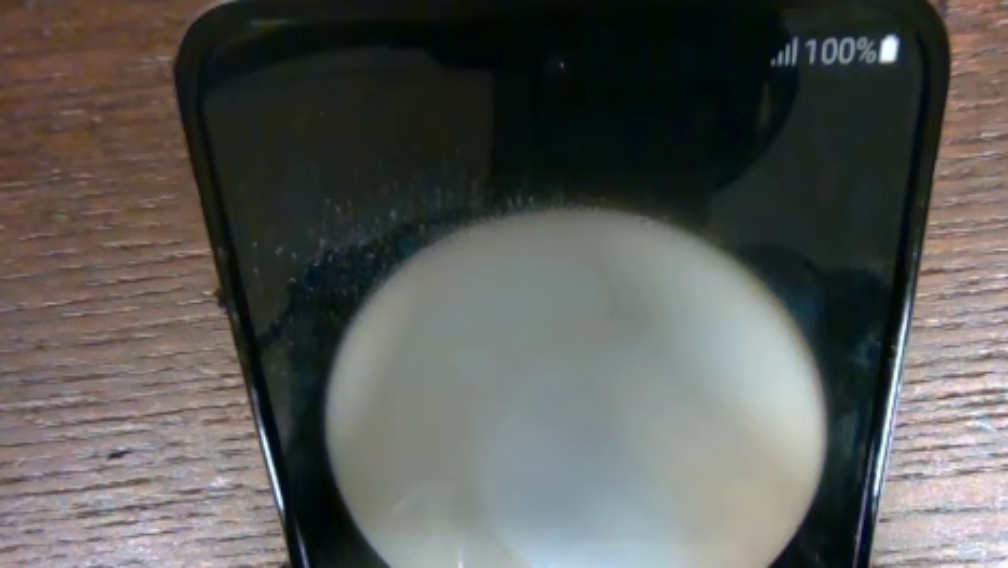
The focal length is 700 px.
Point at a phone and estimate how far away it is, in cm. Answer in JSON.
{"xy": [709, 106], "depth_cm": 6.8}
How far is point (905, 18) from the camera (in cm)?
6.7
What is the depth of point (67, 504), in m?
0.09
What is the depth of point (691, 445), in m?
0.08
